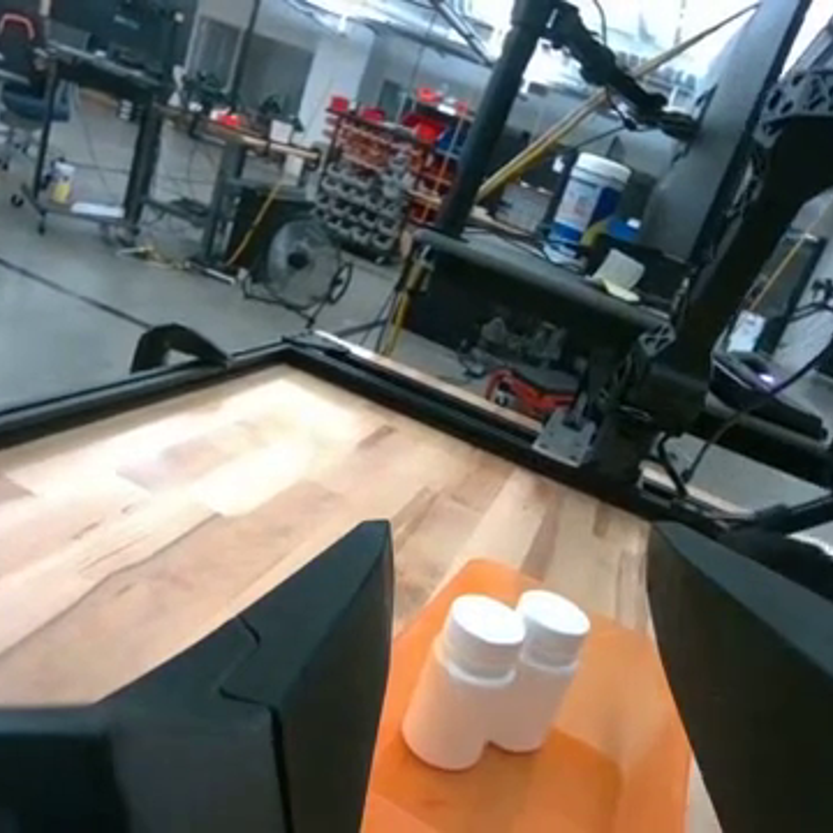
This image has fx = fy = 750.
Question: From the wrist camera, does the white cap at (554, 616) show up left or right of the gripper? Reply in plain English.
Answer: Measured against the claw, the white cap at (554, 616) lies right.

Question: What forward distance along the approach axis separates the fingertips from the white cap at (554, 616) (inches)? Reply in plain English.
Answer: The along-axis distance from the fingertips to the white cap at (554, 616) works out to 8.1 inches.

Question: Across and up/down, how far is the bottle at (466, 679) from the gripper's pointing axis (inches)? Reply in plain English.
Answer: Aligning the claw with the bottle at (466, 679) in the gripper's frame takes 0.2 inches to the left and 6.2 inches down.

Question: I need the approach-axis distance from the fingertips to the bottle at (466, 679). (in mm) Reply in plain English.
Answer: In the gripper's forward direction, the gap from the tips to the bottle at (466, 679) measures 169 millimeters.

